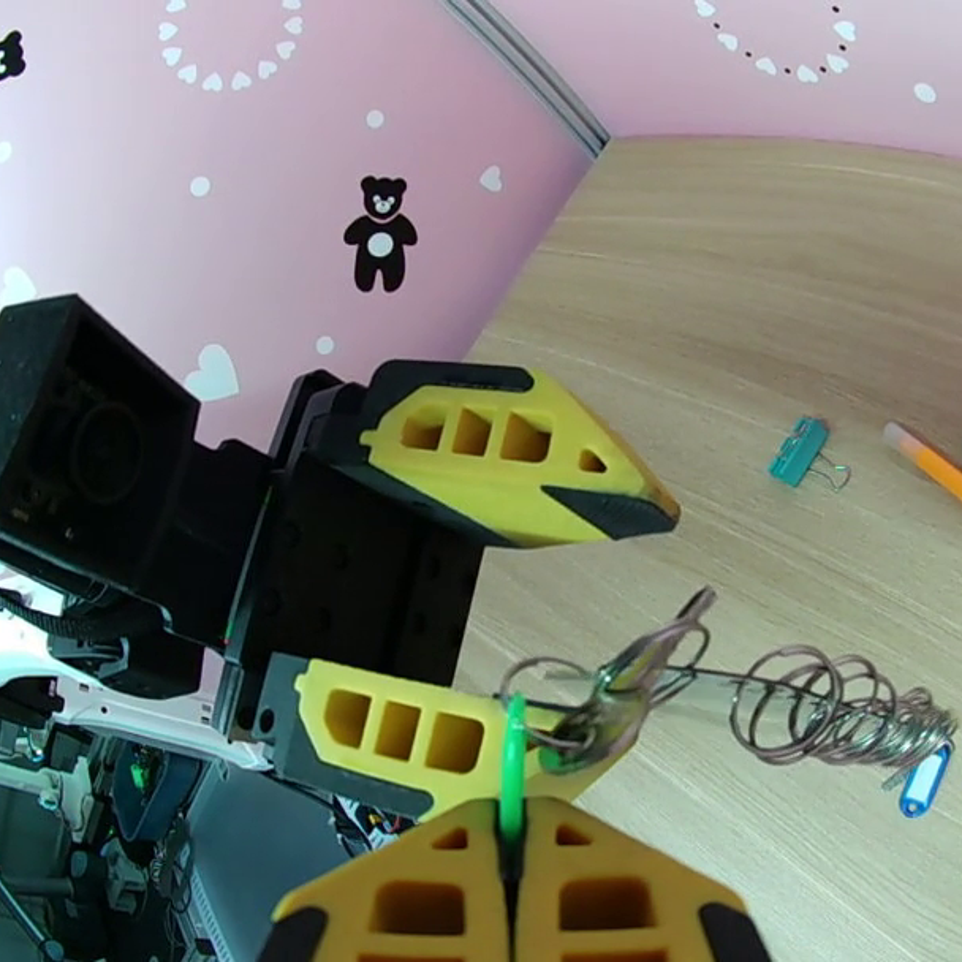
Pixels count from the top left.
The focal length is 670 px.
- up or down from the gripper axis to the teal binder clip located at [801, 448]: down
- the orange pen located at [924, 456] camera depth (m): 0.387
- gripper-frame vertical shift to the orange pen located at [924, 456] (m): 0.067 down
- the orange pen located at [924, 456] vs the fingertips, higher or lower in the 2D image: higher
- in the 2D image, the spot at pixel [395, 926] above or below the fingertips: below
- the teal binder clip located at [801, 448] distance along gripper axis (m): 0.364
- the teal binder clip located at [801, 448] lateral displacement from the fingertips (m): 0.217 to the right
